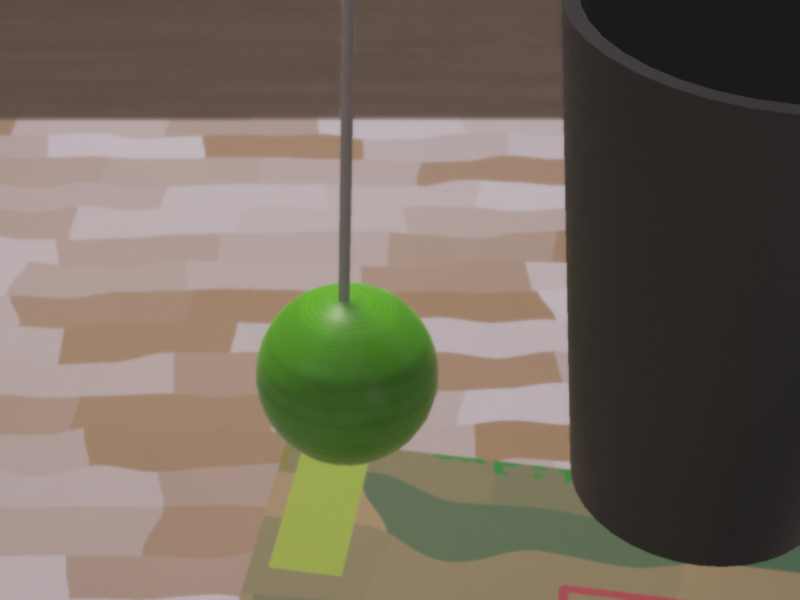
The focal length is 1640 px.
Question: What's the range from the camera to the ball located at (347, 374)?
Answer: Roughly 33.8 centimeters.

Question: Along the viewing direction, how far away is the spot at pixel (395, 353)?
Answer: Roughly 34.1 centimeters.

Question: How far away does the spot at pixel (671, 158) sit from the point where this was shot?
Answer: Roughly 24.5 centimeters.

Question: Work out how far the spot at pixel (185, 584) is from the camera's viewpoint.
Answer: Roughly 46.5 centimeters.

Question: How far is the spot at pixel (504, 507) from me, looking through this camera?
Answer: Roughly 49.5 centimeters.

